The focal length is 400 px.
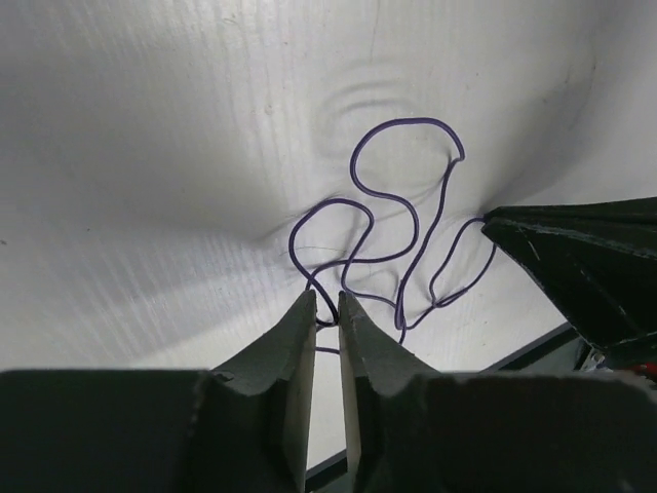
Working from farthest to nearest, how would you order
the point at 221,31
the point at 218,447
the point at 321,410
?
the point at 321,410 → the point at 221,31 → the point at 218,447

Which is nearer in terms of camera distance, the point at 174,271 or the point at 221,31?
the point at 221,31

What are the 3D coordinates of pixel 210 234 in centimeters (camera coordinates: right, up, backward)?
(-4.0, 0.6, -13.3)

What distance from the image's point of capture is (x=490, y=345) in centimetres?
30.6

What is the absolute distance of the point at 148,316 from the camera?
141mm

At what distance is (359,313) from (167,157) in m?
0.070

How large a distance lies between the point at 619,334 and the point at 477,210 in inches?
3.33

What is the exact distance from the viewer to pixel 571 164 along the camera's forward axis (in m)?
0.214

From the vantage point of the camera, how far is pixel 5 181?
9.7 centimetres

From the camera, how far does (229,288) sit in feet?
0.494

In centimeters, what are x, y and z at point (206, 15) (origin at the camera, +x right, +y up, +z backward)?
(-3.0, 5.7, -9.7)

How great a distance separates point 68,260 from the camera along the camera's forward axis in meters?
0.115

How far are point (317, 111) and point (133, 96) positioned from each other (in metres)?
0.052

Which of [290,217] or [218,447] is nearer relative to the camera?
[218,447]

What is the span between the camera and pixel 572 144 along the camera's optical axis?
20.3 centimetres

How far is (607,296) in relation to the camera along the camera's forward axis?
179 millimetres

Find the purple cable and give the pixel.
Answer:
[397,197]

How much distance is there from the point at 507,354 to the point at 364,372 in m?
0.304
